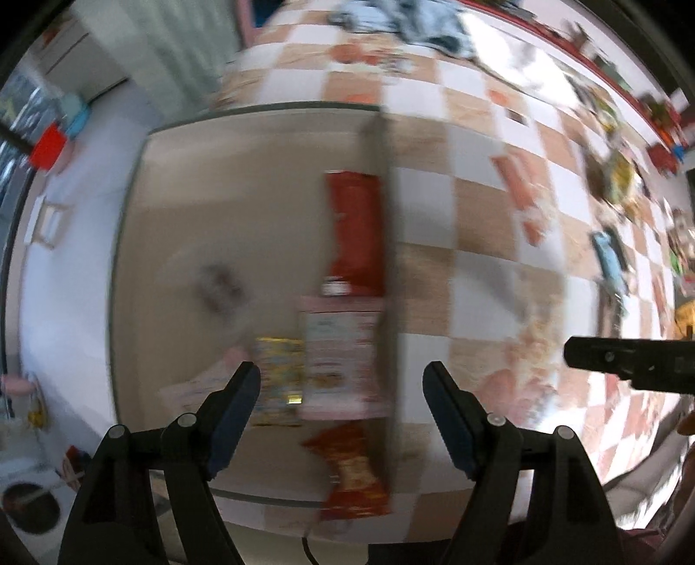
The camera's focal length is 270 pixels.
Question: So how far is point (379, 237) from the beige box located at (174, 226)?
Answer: approx. 0.171 metres

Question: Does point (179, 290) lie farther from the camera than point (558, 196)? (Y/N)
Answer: N

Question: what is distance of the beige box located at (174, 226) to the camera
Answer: approx. 0.191 metres

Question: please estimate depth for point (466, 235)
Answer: approx. 0.206 metres

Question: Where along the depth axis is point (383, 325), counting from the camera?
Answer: approx. 0.191 metres

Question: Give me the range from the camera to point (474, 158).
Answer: approx. 0.217 metres

